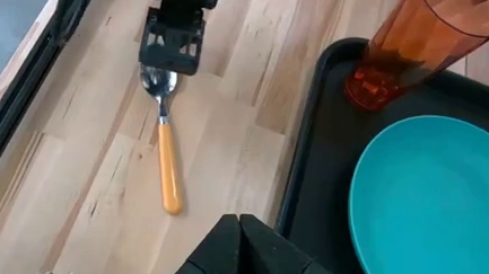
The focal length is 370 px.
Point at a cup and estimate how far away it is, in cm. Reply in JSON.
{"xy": [452, 12], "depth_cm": 35.5}
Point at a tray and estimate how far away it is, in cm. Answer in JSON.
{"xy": [339, 127], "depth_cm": 43.9}
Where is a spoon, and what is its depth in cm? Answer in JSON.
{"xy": [158, 79], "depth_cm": 41.1}
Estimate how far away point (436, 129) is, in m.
0.429
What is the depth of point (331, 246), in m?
0.389
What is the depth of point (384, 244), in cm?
39.5
